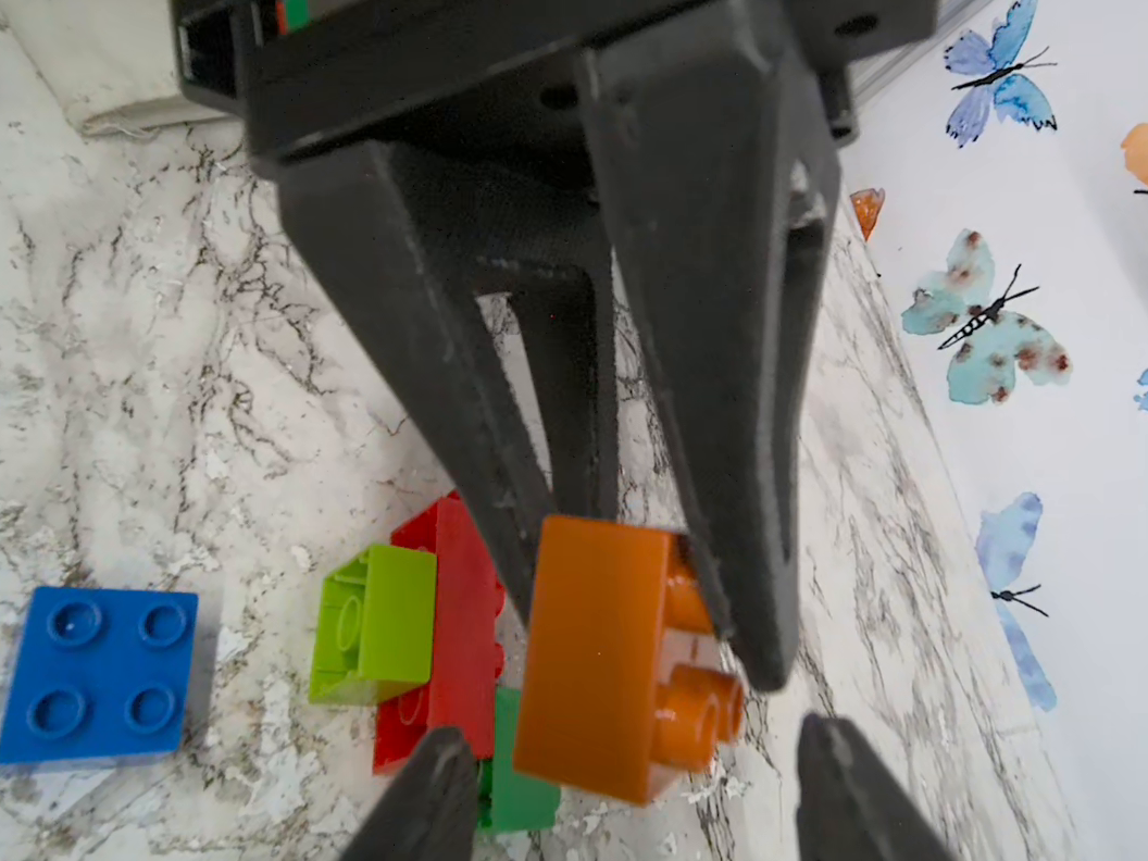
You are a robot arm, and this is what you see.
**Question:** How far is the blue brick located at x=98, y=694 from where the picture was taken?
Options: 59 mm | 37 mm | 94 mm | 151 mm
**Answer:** 151 mm

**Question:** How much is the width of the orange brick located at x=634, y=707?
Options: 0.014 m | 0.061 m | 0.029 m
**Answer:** 0.029 m

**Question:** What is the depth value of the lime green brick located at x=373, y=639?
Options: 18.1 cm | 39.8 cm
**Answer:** 18.1 cm

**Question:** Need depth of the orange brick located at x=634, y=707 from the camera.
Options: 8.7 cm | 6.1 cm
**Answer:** 8.7 cm

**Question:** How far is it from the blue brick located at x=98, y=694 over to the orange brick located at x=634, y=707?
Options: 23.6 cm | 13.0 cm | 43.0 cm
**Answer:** 13.0 cm

